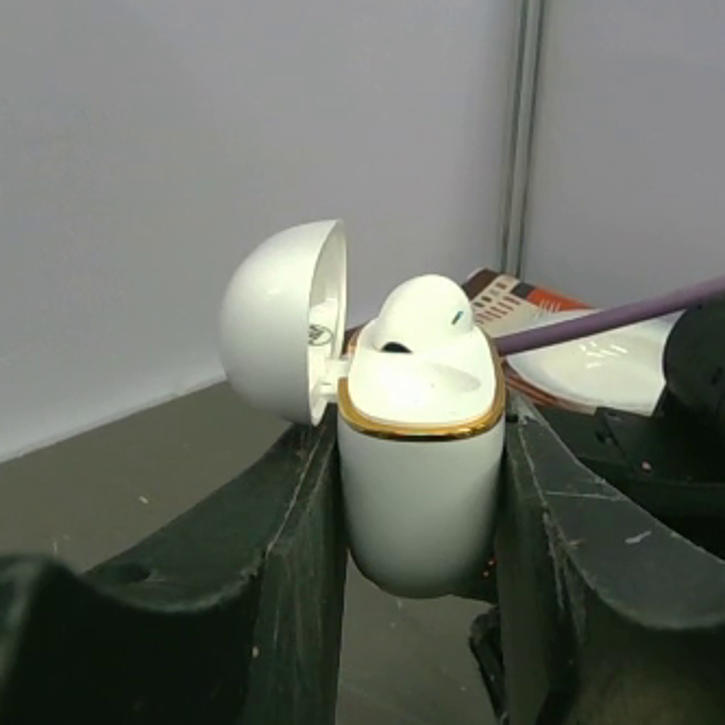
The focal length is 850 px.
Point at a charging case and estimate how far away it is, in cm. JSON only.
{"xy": [421, 432], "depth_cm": 10.5}
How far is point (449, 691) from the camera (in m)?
0.49
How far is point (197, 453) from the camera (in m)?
0.70
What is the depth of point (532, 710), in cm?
8.2
